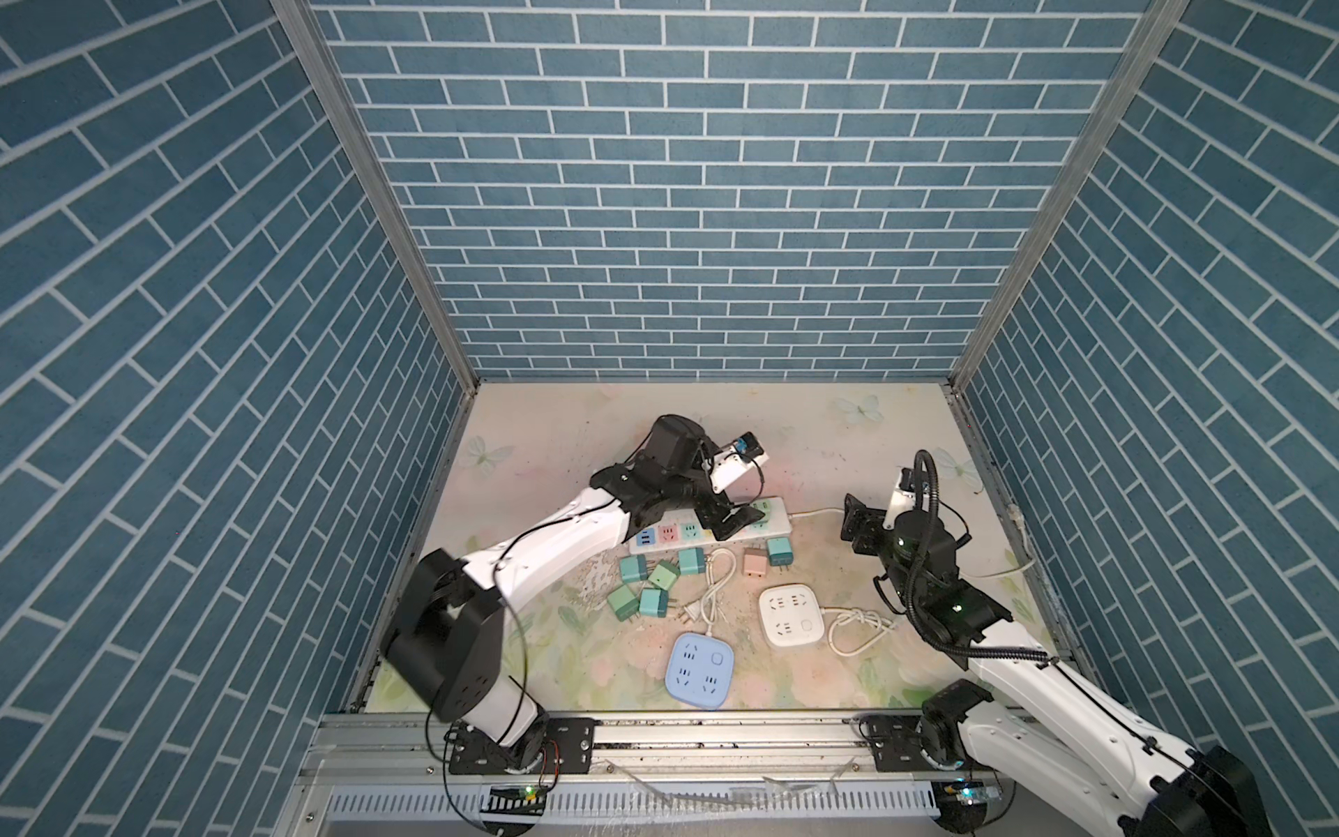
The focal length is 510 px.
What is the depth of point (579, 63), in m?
0.765
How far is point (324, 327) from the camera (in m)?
0.781
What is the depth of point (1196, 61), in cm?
69.1
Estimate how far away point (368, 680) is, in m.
0.837
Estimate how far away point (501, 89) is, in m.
0.797
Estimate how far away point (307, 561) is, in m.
0.743
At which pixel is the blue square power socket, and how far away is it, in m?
(699, 672), 0.796 m
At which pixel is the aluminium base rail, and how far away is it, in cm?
(667, 768), 74.5 cm
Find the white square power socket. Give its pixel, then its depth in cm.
(791, 613), 85.7 cm
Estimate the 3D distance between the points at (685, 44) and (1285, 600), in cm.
102.6
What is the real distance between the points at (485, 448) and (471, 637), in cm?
75.1
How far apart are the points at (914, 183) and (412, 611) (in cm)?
98.4
